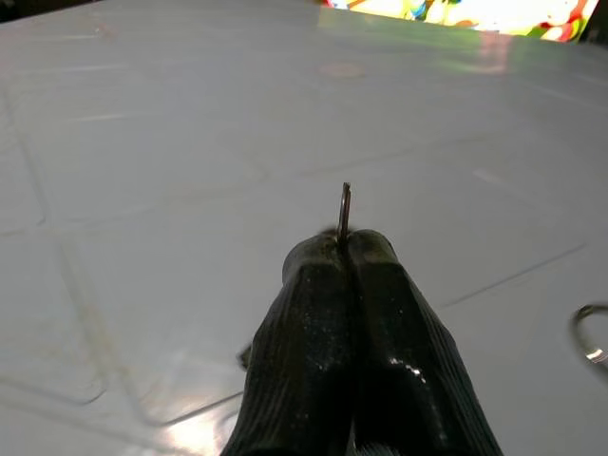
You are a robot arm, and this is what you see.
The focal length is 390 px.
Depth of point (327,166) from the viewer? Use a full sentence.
The z-distance from the camera to point (327,166) is 23.3 centimeters.
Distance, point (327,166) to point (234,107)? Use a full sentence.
The direct distance between point (327,166) and point (234,107) works out to 10.3 centimeters.
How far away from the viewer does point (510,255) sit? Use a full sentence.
The camera sees point (510,255) at a depth of 18.2 centimeters.
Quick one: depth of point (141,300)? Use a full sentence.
Point (141,300) appears at a camera distance of 14.6 centimeters.
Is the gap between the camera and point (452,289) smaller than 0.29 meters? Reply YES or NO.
YES
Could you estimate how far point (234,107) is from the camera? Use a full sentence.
Relative to the camera, point (234,107) sits at a depth of 29.1 centimeters.
